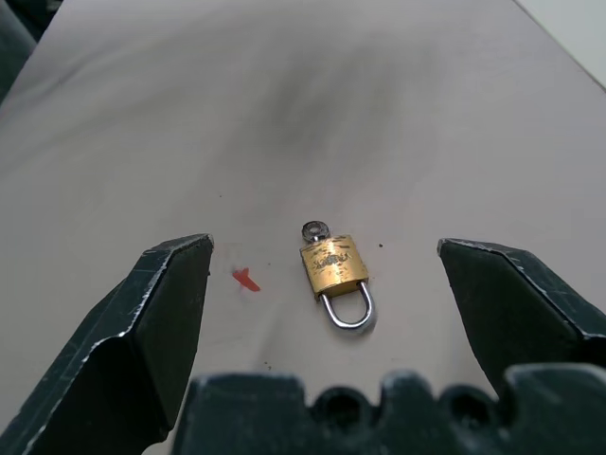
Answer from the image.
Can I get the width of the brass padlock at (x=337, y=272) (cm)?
2.3 cm.

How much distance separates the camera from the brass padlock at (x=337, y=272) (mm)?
148 mm.

